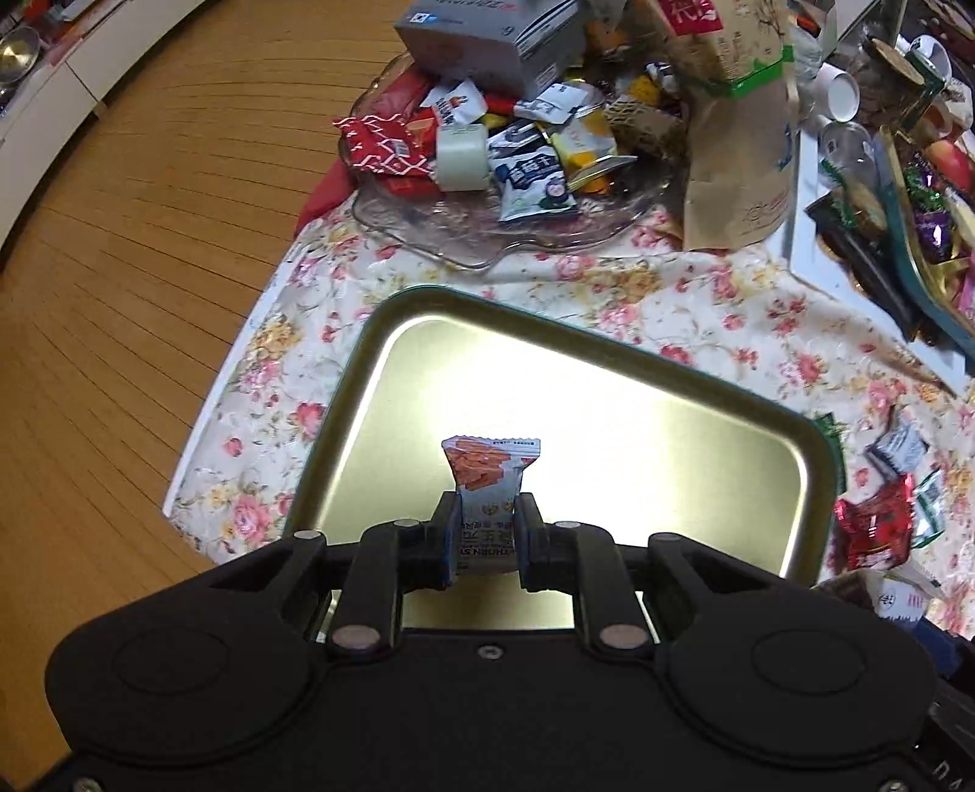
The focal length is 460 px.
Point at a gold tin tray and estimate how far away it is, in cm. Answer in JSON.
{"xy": [390, 322], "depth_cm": 26.9}
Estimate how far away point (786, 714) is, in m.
0.04
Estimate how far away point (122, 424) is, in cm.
59.4
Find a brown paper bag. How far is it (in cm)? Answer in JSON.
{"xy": [738, 152], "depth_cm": 22.2}
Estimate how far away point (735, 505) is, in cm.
24.5
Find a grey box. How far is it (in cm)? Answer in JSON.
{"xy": [487, 30], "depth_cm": 22.6}
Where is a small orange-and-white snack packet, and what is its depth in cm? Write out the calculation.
Position in the image: (489, 480)
Opposite edges: (491, 438), (491, 573)
Span in pixels = 573 - 438 = 135 px
True span ~ 4.7 cm
Distance = focal length * true span / span in pixels = 460 * 4.7 / 135 = 16.0 cm
